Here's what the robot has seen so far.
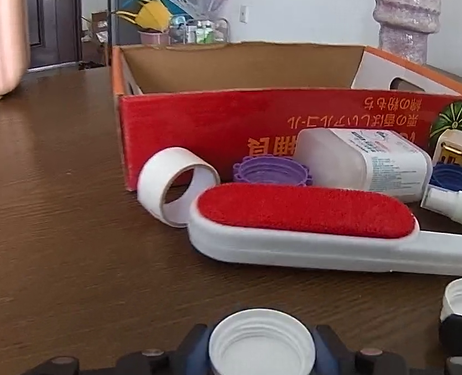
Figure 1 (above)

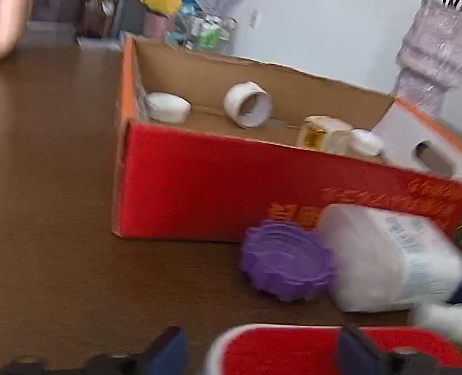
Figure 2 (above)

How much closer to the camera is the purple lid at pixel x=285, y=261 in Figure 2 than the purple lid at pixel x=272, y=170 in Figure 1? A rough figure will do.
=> 6 cm
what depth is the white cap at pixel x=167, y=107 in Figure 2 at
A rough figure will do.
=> 38 cm
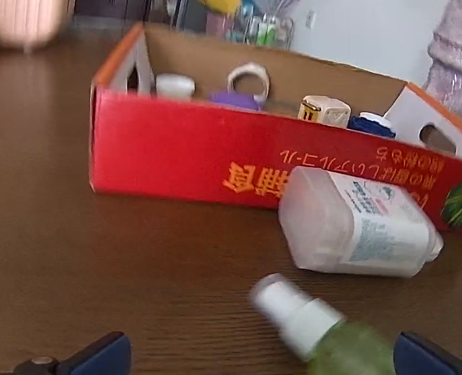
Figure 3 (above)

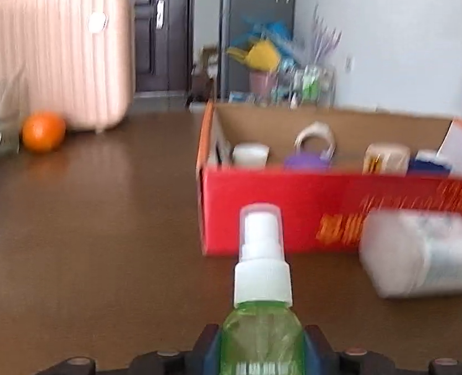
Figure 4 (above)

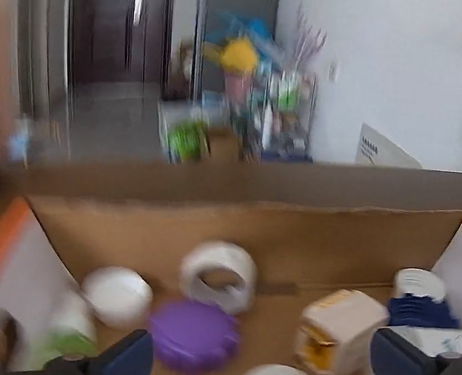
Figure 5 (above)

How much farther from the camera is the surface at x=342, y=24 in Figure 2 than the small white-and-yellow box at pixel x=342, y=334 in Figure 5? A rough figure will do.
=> 111 cm
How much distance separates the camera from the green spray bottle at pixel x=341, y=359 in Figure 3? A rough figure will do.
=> 15 cm
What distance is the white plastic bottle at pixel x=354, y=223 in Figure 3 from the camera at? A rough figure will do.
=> 22 cm
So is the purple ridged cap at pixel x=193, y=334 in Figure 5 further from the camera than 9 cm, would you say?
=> yes
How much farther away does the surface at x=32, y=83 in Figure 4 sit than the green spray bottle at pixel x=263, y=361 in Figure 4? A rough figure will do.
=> 45 cm
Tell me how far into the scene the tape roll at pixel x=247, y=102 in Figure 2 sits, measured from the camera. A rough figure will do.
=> 43 cm
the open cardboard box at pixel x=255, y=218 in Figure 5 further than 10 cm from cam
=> yes
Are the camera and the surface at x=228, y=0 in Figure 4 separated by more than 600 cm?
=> no
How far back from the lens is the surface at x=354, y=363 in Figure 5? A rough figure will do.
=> 21 cm
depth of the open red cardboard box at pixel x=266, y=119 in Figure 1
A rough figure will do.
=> 28 cm
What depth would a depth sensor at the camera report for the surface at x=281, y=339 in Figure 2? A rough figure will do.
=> 14 cm
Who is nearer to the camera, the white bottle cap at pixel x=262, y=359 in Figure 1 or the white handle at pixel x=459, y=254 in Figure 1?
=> the white bottle cap
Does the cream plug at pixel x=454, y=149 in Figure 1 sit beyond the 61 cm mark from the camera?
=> no
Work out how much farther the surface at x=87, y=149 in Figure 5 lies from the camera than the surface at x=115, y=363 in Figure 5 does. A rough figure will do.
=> 270 cm
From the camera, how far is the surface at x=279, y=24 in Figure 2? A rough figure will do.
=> 170 cm
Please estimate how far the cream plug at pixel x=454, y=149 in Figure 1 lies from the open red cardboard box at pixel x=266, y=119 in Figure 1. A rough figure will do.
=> 16 cm
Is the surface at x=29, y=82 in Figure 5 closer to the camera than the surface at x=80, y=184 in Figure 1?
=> no
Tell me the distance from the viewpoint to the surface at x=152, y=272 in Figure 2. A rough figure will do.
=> 21 cm
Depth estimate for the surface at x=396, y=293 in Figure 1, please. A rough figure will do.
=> 20 cm
